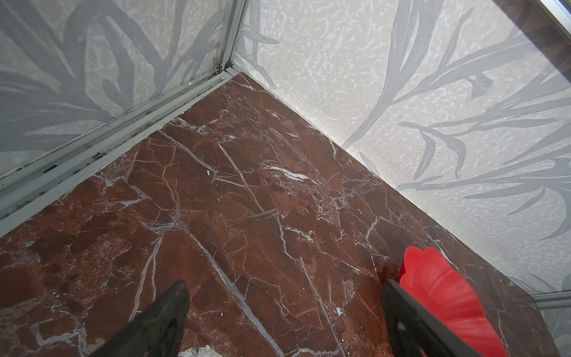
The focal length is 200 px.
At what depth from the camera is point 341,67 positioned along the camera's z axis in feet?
1.518

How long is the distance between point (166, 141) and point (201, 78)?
9.54 inches

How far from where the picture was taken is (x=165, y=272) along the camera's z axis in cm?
22.5

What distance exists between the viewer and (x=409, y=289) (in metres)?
0.391

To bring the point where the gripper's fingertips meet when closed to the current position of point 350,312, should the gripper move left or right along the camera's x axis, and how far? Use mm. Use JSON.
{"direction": "right", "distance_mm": 102}

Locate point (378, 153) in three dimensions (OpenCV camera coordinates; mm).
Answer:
(262, -64, 557)

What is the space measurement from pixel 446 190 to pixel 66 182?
2.536 ft

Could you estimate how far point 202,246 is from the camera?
0.256 meters

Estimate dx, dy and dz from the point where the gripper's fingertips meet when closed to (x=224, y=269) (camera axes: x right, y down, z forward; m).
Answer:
(-0.076, 0.058, 0.161)

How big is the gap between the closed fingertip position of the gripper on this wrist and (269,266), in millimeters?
203

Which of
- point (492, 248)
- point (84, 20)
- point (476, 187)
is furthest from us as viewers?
point (492, 248)

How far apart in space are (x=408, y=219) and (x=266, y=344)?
0.454m

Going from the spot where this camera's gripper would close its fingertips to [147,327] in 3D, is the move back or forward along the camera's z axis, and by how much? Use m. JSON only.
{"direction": "back", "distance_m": 0.026}

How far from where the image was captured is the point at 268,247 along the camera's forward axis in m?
0.299

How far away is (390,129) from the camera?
508 millimetres

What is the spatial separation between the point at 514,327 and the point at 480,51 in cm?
62.9

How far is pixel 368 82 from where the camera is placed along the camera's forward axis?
0.462 metres

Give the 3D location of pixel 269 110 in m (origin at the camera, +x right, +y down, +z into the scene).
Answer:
(-0.035, -0.148, 0.470)

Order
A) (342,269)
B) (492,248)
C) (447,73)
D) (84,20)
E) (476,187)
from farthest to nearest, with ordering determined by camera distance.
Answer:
1. (492,248)
2. (476,187)
3. (447,73)
4. (342,269)
5. (84,20)

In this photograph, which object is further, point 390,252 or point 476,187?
point 476,187

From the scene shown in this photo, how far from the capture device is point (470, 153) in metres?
0.481

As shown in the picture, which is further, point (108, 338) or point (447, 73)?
point (447, 73)

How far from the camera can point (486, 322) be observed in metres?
0.379

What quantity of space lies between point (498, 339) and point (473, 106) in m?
0.424

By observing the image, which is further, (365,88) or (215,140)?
(365,88)

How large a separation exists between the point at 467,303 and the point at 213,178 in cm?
54.0

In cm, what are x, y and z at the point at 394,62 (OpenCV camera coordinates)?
(23.2, -22.9, 42.3)
